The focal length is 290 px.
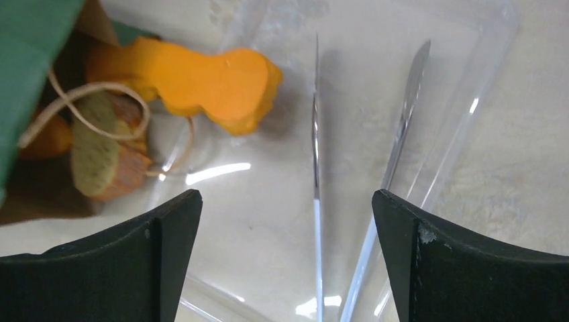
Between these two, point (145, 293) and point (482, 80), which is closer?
point (145, 293)

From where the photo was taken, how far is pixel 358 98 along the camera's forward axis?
0.281 metres

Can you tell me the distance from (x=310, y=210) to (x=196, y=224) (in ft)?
0.507

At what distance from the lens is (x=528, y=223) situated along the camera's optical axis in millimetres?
254

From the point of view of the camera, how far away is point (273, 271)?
28.4 centimetres

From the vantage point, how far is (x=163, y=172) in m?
0.304

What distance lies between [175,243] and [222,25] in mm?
262

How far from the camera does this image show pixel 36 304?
2.20 inches

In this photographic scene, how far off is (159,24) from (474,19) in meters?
0.321

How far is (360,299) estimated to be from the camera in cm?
27.1

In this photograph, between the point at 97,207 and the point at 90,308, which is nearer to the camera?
the point at 90,308

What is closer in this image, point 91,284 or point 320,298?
point 91,284

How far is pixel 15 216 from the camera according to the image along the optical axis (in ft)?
0.826

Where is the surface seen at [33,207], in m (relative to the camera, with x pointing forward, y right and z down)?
(0.268, -0.241, 0.040)

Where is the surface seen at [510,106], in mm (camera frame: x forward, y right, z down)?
(260, 201, -53)

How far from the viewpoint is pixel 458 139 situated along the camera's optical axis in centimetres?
26.5

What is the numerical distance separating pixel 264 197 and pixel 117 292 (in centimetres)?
21.3

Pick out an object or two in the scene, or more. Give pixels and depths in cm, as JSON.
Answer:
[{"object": "tray", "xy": [268, 229], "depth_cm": 28.7}]
